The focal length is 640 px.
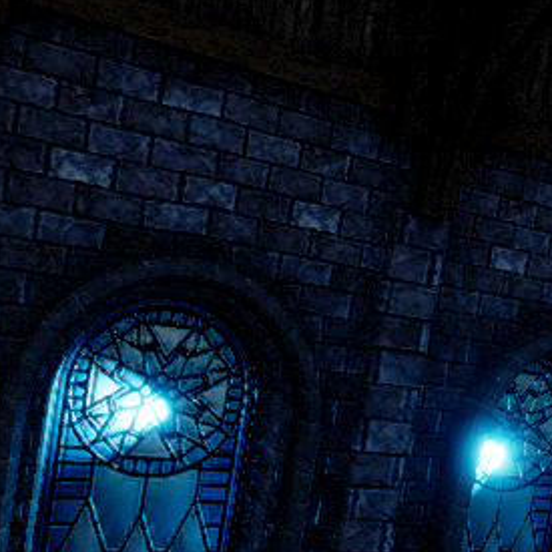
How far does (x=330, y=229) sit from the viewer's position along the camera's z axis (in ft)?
14.0

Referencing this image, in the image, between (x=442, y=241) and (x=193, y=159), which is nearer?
(x=193, y=159)

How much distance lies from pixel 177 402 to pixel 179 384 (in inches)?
5.0

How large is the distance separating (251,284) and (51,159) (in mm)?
1298

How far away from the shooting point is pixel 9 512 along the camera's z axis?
3583mm

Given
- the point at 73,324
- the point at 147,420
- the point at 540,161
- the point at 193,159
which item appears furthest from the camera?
the point at 540,161

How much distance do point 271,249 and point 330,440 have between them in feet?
4.49

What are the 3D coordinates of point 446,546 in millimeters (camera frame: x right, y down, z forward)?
(1237, 1961, 4397)

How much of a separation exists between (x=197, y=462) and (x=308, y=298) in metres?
1.41

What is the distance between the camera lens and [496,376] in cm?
446

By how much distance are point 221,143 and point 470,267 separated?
1.97 meters

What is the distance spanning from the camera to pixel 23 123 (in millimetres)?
3700

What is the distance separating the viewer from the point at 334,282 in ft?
14.0

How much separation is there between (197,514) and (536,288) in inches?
119

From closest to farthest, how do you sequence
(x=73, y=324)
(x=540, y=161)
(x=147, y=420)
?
(x=73, y=324)
(x=147, y=420)
(x=540, y=161)

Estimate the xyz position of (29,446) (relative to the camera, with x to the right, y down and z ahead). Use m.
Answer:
(-1.39, 0.98, 3.71)

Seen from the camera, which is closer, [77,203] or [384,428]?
[77,203]

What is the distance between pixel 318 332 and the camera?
4.27m

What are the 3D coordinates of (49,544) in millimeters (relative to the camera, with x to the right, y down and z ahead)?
(-1466, 1768, 4203)

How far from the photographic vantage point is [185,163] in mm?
3962

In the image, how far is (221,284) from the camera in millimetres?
3781

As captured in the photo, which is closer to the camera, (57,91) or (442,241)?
(57,91)

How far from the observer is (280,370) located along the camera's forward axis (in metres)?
4.14
